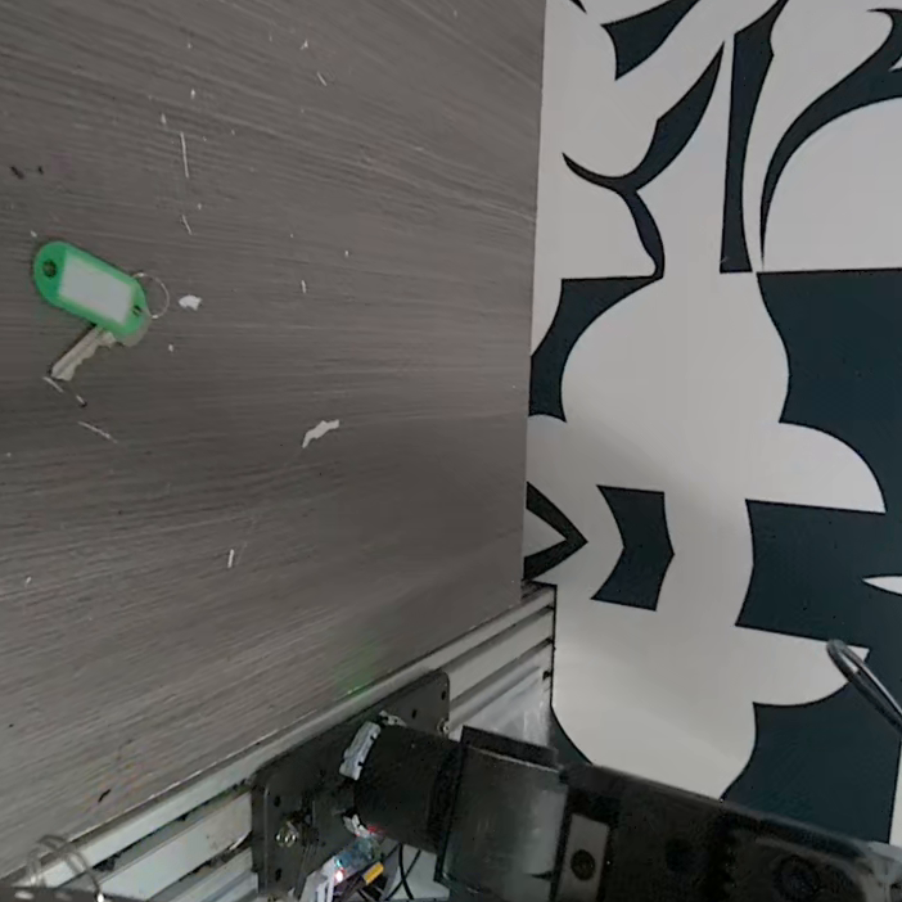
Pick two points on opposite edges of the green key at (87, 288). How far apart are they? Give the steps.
Physical span ≈ 4.7 cm
Edges: (34, 258), (147, 321)
Span in the image = √((147 − 34)² + (321 − 258)²) = 129 px
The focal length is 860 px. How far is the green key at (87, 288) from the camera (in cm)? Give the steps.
Depth = focal length × physical span / span in the image = 860 × 4.7 / 129 = 31.3 cm
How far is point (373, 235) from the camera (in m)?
0.498
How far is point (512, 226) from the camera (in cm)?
64.7
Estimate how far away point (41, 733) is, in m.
0.340
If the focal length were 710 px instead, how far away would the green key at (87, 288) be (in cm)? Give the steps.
Depth = focal length × physical span / span in the image = 710 × 4.7 / 129 = 25.9 cm
